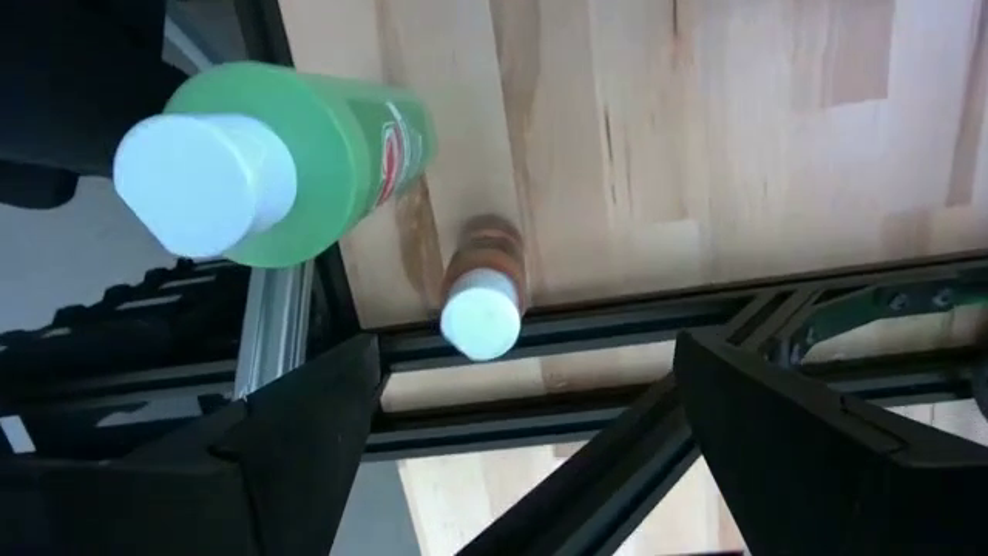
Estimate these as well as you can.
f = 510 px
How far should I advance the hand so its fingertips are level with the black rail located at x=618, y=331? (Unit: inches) 5.4 in
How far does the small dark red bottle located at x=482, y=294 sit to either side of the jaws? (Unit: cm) Left: 1.4 cm
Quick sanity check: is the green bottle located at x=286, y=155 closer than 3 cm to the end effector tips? No
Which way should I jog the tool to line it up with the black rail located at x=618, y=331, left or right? Right
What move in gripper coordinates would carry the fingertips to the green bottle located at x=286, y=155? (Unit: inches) Left: 2.2 in / up: 1.7 in / forward: 0.7 in
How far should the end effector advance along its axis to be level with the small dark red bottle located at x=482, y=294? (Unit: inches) 2.3 in
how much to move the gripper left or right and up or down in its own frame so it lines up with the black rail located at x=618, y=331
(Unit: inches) Right: 2.1 in / down: 2.4 in
